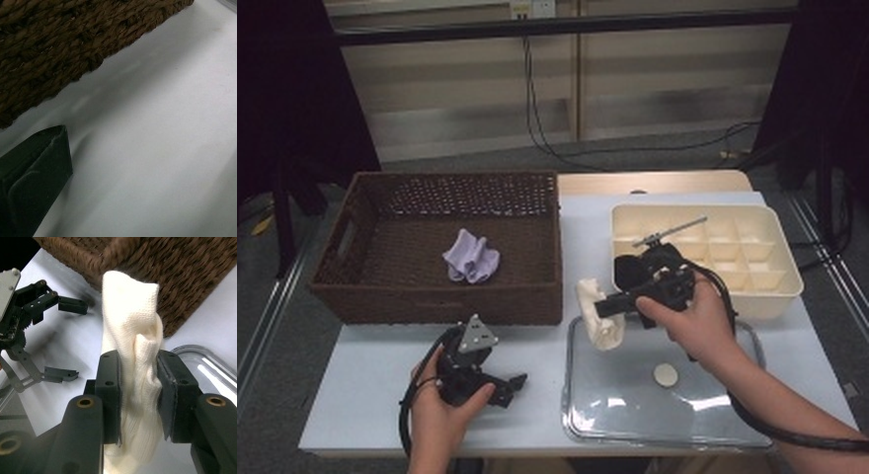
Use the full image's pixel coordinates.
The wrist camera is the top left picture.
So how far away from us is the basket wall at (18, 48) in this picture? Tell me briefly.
In camera coordinates, the basket wall at (18, 48) has a depth of 3.5 in.

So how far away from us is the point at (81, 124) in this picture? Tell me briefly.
In camera coordinates, the point at (81, 124) has a depth of 4.3 in.

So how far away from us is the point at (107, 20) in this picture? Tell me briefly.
In camera coordinates, the point at (107, 20) has a depth of 4.1 in.

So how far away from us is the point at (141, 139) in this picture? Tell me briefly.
In camera coordinates, the point at (141, 139) has a depth of 4.0 in.

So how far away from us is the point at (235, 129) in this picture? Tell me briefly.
In camera coordinates, the point at (235, 129) has a depth of 3.8 in.

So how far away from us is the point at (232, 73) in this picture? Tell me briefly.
In camera coordinates, the point at (232, 73) has a depth of 4.3 in.

